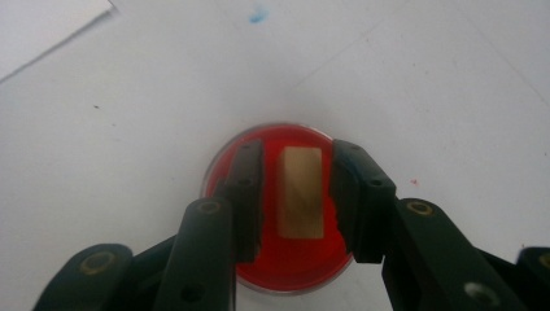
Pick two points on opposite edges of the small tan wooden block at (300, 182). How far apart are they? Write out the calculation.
Physical span ≈ 3.1 cm
Opposite edges: (300, 148), (300, 237)
Apparent span = 237 - 148 = 89 px
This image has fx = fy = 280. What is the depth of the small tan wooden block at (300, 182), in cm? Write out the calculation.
Distance = focal length · physical span / apparent span = 280 · 3.1 / 89 = 9.8 cm
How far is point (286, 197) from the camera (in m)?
0.097
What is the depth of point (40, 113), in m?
0.133
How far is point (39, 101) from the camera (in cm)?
13.4
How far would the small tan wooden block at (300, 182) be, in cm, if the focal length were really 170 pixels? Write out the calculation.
Distance = focal length · physical span / apparent span = 170 · 3.1 / 89 = 5.9 cm
